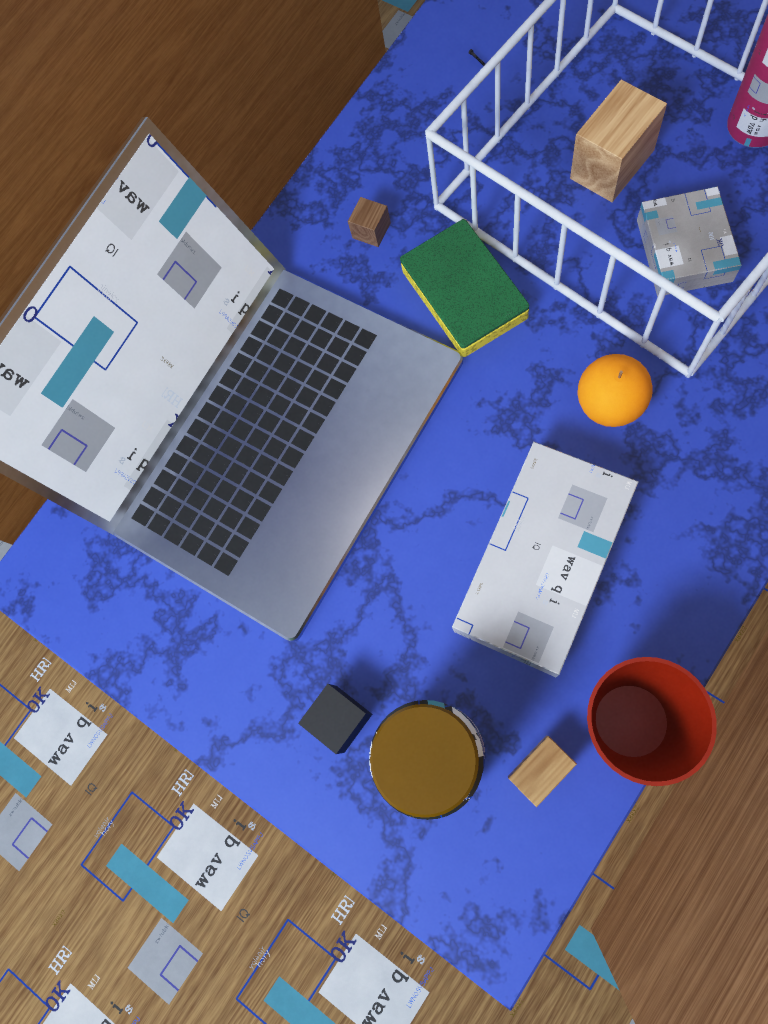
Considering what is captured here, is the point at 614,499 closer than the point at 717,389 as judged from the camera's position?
Yes

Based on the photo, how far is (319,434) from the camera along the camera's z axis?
75.2cm

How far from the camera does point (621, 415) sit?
68.8 centimetres

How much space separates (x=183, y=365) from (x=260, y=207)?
62.7 centimetres

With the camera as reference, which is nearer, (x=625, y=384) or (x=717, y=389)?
(x=625, y=384)

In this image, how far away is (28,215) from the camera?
2.993 ft

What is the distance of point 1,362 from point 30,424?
56 millimetres

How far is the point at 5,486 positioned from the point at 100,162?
45.1 centimetres

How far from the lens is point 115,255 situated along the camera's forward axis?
0.677 m

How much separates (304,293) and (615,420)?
32.0cm

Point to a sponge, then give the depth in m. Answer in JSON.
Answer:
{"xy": [464, 287], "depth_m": 0.756}

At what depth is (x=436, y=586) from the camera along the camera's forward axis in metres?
0.715

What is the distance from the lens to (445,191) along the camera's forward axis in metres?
0.803

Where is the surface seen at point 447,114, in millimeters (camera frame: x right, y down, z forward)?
(55, -344, 707)

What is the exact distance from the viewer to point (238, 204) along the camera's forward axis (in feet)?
4.026

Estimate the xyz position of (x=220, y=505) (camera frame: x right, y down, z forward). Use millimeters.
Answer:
(-149, -6, 746)

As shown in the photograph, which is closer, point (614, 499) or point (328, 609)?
point (614, 499)

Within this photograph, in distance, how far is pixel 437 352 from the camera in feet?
2.485

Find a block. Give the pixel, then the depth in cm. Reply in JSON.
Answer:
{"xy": [335, 719], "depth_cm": 65.8}
